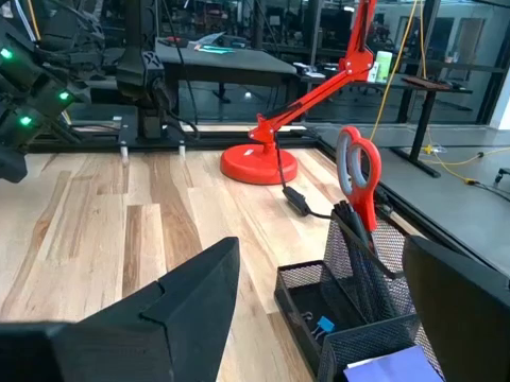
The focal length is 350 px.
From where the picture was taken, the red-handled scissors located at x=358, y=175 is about three hundred forty-seven millimetres away.
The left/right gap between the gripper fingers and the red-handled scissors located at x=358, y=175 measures fifty-three millimetres to the right.
